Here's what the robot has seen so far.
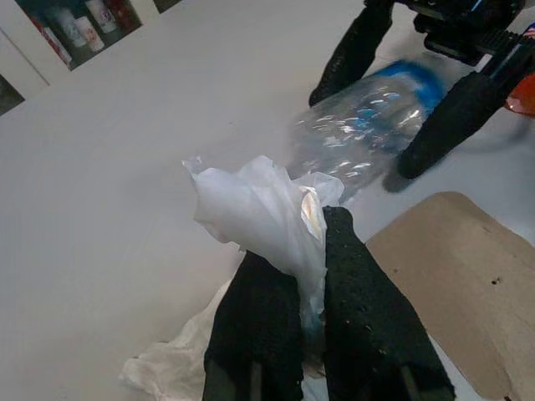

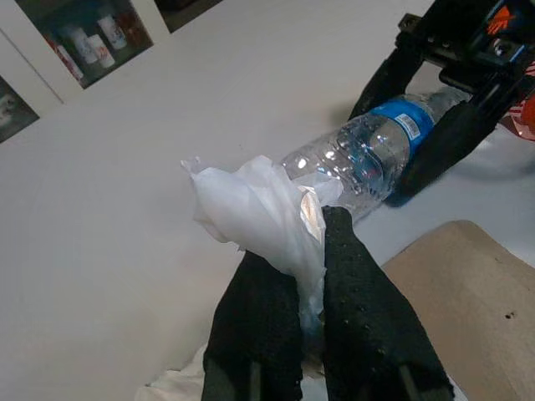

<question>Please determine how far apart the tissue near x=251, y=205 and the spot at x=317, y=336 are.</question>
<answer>The segment joining the tissue near x=251, y=205 and the spot at x=317, y=336 has a length of 2.9 cm.</answer>
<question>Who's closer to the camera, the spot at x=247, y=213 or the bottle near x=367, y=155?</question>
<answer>The spot at x=247, y=213 and the bottle near x=367, y=155 differ in depth, and the closer of them is the spot at x=247, y=213.</answer>
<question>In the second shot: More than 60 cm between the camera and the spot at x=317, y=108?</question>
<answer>No</answer>
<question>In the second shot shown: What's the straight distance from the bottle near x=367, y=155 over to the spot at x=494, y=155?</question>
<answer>Between the bottle near x=367, y=155 and the spot at x=494, y=155, the distance is 9.3 cm.</answer>
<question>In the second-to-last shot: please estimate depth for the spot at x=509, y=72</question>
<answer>The camera is separated from the spot at x=509, y=72 by 14.9 cm.</answer>
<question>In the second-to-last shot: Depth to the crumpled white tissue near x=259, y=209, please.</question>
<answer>The z-distance from the camera to the crumpled white tissue near x=259, y=209 is 6.3 cm.</answer>
